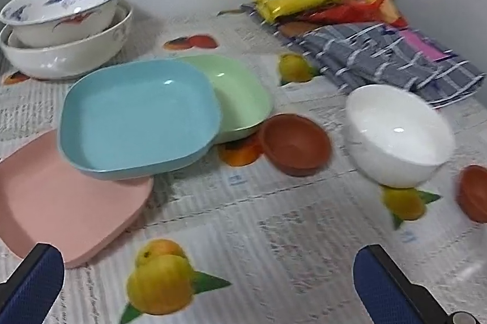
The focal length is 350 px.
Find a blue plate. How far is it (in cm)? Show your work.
Position in the image: (137, 119)
Endpoints: (58, 134), (218, 104)
Size in pixels = √((218 - 58)² + (134 - 104)²) = 163 px
Real size ≈ 14.4 cm
Distance from the camera = focal length · real size / size in pixels = 350 · 14.4 / 163 = 30.9 cm
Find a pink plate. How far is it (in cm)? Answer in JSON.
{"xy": [34, 198], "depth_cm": 29.2}
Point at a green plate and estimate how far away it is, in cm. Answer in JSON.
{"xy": [244, 103], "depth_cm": 40.3}
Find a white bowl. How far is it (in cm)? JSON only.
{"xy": [399, 139], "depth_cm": 34.3}
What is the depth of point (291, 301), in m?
0.237
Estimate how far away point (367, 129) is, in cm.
34.9
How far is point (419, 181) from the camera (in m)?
0.285
